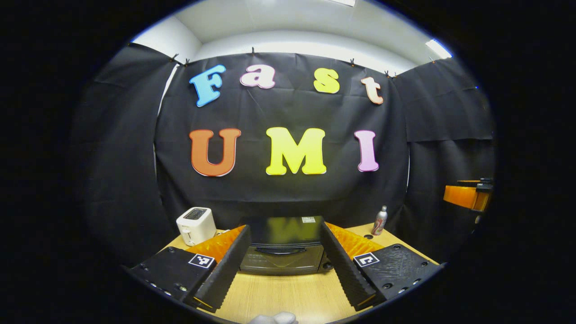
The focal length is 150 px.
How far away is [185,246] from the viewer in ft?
1.331

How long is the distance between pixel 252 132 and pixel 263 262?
666 millimetres

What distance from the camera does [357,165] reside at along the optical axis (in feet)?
2.534

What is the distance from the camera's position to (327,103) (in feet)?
2.621

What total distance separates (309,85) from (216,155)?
734 mm

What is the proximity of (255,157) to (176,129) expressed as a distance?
1.707 feet

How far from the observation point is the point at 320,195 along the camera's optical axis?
29.23 inches

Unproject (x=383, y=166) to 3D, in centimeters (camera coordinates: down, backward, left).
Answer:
(1.6, -80.5, -63.9)

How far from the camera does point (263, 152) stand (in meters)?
0.728

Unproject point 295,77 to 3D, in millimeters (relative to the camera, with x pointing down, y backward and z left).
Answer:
(-642, -770, -56)

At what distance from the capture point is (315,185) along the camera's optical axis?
744 mm

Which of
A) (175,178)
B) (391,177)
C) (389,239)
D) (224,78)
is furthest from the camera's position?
(391,177)

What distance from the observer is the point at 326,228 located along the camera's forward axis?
128 mm

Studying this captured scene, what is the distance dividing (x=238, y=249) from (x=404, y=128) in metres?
1.302

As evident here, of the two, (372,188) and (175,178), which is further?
(372,188)

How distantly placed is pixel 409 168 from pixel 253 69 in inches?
55.70

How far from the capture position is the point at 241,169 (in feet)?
2.301

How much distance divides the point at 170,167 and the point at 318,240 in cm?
80.9

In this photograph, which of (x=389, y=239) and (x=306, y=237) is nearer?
(x=306, y=237)

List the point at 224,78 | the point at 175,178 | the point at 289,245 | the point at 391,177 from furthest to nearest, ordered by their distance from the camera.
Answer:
the point at 391,177
the point at 224,78
the point at 175,178
the point at 289,245

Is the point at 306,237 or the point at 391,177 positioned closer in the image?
the point at 306,237

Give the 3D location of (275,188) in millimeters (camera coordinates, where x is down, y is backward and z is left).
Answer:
(137, -718, 61)

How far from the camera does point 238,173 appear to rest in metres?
0.696
